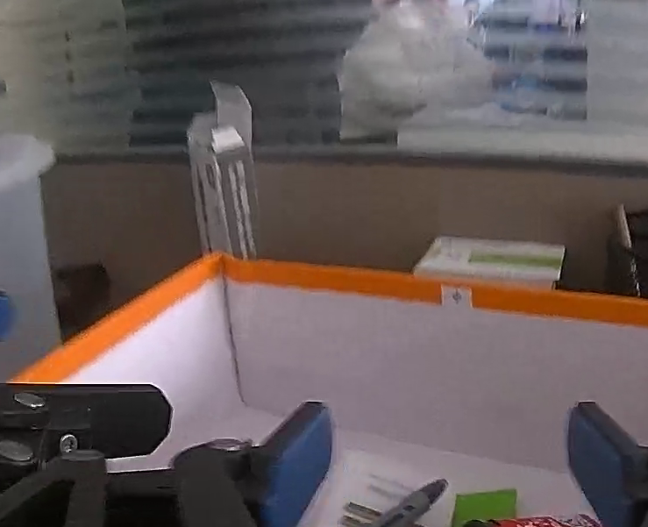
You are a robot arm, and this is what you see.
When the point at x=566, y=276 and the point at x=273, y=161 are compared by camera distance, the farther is the point at x=273, y=161.
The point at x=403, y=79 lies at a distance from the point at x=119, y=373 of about 27.2 cm.
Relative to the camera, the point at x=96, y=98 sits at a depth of 55.5 cm.
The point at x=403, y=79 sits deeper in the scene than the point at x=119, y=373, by 13.5 cm.
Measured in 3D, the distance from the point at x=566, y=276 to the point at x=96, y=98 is 42.3 cm.
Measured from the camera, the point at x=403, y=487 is 27.3 cm away.
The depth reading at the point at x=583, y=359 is 27.6 cm.
